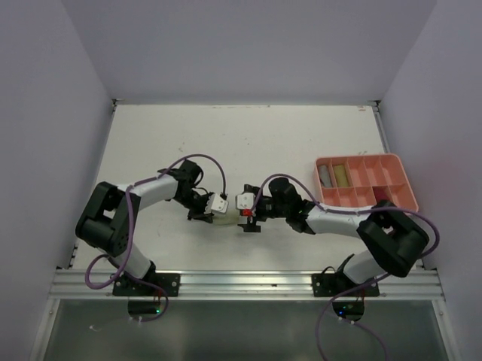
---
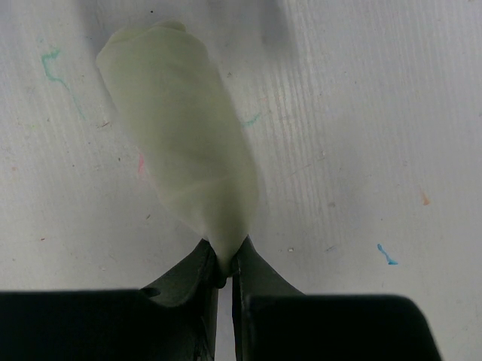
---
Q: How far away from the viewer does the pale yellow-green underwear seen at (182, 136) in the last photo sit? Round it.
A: roughly 12 cm
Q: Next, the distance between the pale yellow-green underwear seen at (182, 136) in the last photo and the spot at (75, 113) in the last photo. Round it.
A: roughly 6 cm
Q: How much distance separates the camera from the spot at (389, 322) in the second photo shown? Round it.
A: roughly 3 cm
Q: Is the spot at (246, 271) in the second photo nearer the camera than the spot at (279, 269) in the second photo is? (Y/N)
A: Y
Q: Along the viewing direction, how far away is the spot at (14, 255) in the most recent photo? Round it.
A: roughly 14 cm
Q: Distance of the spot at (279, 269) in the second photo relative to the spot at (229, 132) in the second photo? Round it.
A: roughly 8 cm
